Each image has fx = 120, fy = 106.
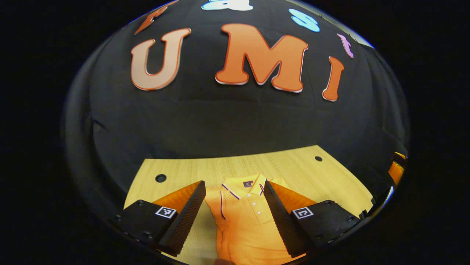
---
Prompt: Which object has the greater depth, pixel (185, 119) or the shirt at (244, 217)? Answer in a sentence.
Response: I think pixel (185, 119).

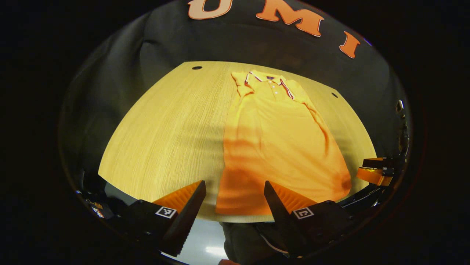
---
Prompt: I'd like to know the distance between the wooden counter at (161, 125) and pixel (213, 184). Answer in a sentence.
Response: That's roughly 0.207 metres.

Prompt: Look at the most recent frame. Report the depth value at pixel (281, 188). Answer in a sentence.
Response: Its depth is about 0.116 metres.

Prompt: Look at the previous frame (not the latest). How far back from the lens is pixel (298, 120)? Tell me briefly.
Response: 0.572 metres or so.

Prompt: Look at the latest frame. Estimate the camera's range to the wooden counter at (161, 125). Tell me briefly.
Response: About 0.257 metres from the camera.

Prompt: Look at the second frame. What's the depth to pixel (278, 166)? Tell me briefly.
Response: Somewhere near 0.214 metres.

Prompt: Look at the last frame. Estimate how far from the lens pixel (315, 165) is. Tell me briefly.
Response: Close to 0.217 metres.

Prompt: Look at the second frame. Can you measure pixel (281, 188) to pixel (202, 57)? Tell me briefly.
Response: Roughly 0.812 metres.

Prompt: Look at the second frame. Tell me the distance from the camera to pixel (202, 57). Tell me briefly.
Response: Depth: 0.567 metres.

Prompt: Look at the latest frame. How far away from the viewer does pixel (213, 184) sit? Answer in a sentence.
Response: Pixel (213, 184) sits about 0.187 metres away.

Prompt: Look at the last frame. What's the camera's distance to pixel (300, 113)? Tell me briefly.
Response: Somewhere near 0.321 metres.

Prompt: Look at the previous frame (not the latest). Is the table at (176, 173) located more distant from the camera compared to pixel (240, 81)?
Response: Yes.

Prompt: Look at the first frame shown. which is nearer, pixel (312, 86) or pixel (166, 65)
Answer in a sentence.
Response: The closer one is pixel (166, 65).

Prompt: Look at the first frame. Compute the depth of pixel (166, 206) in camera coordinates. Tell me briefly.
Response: 0.074 metres.

